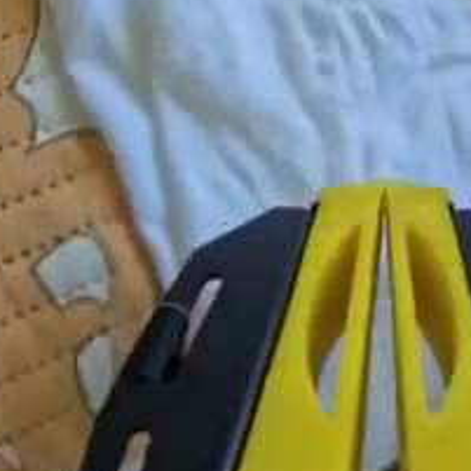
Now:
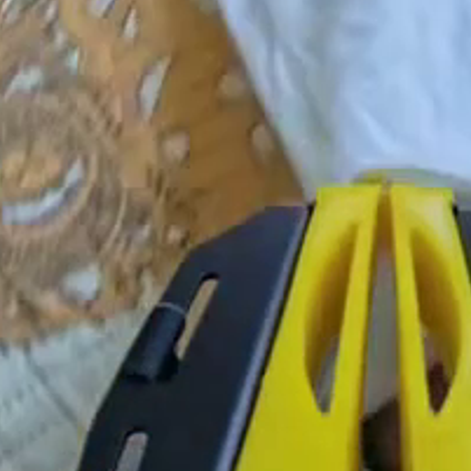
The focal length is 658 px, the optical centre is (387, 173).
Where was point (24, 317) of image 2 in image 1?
out of view
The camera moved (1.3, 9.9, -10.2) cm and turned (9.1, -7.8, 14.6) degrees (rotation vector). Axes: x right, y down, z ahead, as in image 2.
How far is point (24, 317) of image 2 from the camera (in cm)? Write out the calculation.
In image 1: out of view, so can't triangulate
Depth by eye ~ 19.0 cm
